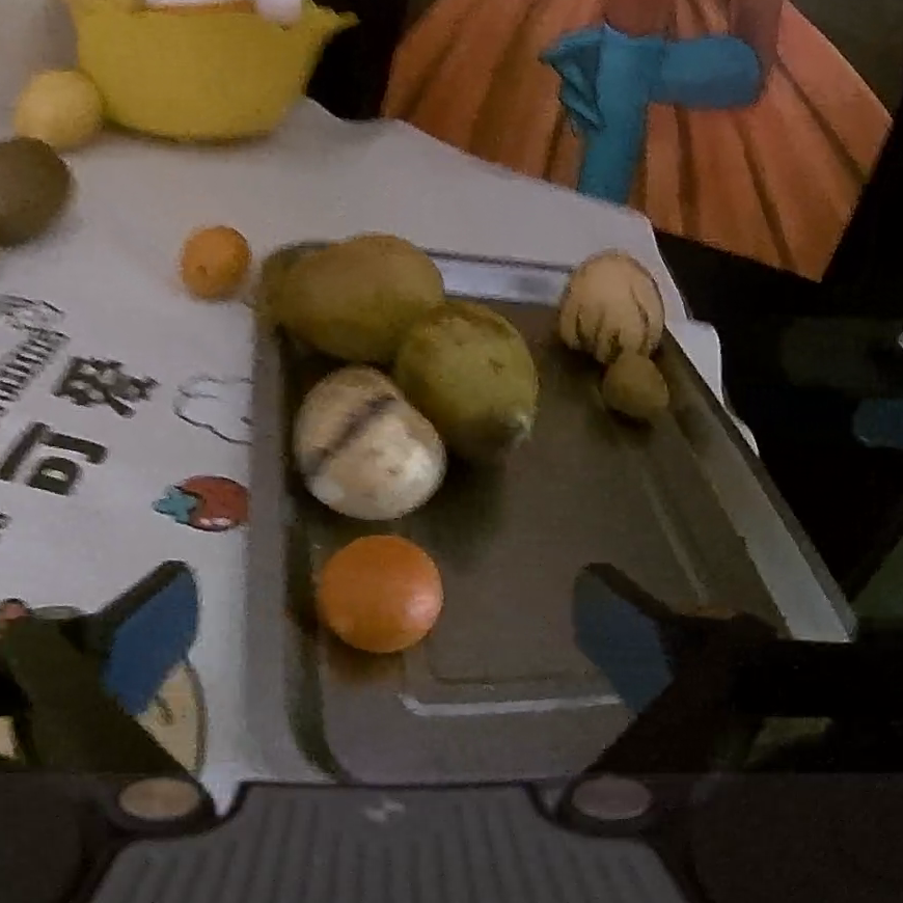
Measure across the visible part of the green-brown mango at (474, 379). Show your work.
Physical size ≈ 5.8 cm
Endpoints: (421, 315), (523, 437)
Apparent size = √((523 − 421)² + (437 − 315)²) = 159 px
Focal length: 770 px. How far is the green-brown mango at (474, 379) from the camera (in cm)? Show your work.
Distance from the camera = focal length × physical size / apparent size = 770 × 5.8 / 159 = 28.1 cm
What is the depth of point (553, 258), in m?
0.489
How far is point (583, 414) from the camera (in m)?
0.338
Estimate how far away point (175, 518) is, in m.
0.241
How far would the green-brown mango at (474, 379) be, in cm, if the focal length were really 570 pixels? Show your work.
Distance from the camera = focal length × physical size / apparent size = 570 × 5.8 / 159 = 20.8 cm
